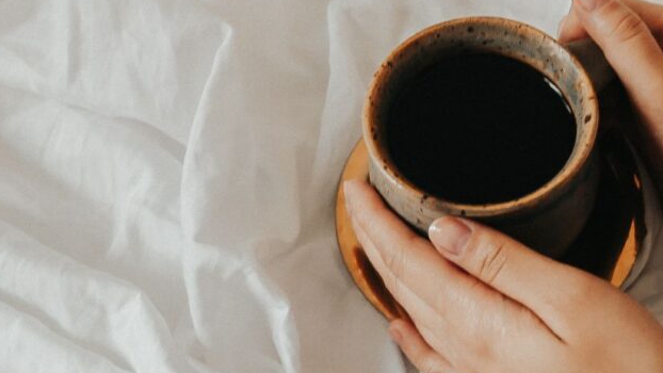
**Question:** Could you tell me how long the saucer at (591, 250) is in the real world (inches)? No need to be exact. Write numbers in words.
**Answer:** five inches

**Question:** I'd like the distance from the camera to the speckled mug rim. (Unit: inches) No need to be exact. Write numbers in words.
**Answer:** nineteen inches

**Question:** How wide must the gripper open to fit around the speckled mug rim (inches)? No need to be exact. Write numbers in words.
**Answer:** three inches

